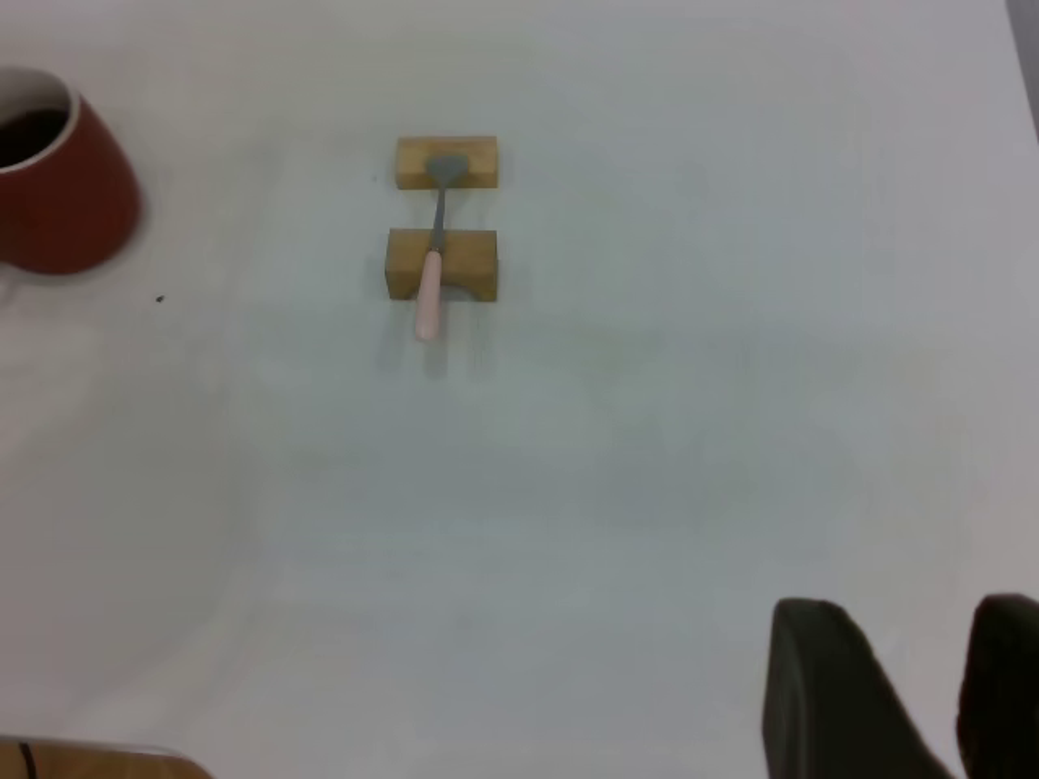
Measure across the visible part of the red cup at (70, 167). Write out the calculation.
True span ≈ 9.9 cm
Edge pixels: (70, 88), (70, 271)
Span in the image = 271 − 88 = 183 px
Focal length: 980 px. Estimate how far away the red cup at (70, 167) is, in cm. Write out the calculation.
Distance from the camera = focal length × true span / span in the image = 980 × 9.9 / 183 = 53.0 cm
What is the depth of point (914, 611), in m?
0.477
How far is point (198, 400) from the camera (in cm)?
53.2
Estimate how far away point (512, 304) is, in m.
0.564
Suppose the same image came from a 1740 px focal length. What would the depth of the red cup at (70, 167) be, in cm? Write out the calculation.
Distance from the camera = focal length × true span / span in the image = 1740 × 9.9 / 183 = 94.1 cm
